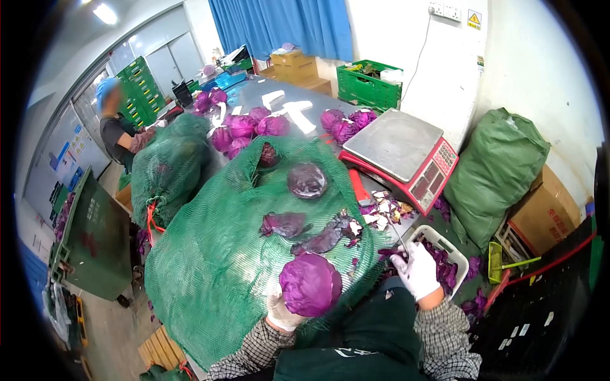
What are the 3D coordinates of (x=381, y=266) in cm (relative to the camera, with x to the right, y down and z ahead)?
(17.6, 18.9, 44.8)

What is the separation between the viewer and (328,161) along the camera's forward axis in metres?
0.572

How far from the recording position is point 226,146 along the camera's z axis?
2.469ft

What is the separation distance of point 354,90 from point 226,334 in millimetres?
1650

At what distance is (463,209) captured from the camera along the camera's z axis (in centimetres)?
111.4

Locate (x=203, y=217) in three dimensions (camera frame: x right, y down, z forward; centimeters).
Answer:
(-30.8, 7.3, 48.9)

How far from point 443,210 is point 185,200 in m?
1.703

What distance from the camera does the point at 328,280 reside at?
0.251 m

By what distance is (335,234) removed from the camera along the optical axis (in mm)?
489

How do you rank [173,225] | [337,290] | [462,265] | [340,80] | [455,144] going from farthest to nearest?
[340,80] > [455,144] > [462,265] > [173,225] > [337,290]

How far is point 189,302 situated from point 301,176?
0.455m

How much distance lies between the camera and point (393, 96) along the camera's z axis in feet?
3.766

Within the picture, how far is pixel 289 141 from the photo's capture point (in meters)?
0.624

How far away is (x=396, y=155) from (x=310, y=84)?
7.239 ft

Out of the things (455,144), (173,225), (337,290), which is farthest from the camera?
(455,144)

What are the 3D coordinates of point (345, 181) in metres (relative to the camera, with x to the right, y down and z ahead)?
(0.093, -0.030, 0.539)

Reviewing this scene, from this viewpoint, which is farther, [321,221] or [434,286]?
[321,221]

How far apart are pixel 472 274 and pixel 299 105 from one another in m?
1.616

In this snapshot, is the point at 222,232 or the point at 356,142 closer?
the point at 222,232

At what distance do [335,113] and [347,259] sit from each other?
1.735 feet

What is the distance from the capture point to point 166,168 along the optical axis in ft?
1.642

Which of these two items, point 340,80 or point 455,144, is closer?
point 455,144

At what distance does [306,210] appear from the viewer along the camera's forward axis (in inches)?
22.40
